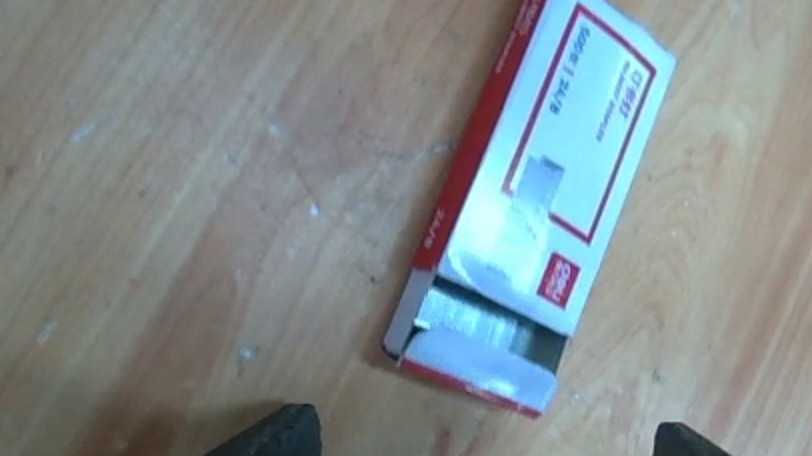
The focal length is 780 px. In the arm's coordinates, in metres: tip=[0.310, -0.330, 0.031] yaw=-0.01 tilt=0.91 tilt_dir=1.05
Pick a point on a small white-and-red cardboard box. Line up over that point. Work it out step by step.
Small white-and-red cardboard box: at (519, 235)
Going straight down, the gripper lands at: (426, 408)
Error right in the picture ≈ 0.014 m
Error up in the picture ≈ 0.037 m
Picture right, in the arm's axes = (cos(yaw), sin(yaw)) = (cos(-0.01), sin(-0.01)) = (1.000, -0.010)
Picture up, in the arm's axes = (-sin(yaw), cos(yaw)) = (0.010, 1.000)
Move = error right · picture right + error up · picture up = 0.014 · (1.000, -0.010) + 0.037 · (0.010, 1.000) = (0.014, 0.037) m
New position = tip + move = (0.310, -0.330) + (0.014, 0.037) = (0.324, -0.293) m
Distance to move = √(0.014² + 0.037²) = 0.040 m
Already lined up (within 0.02 m)? 0.040 ≥ 0.02, so no
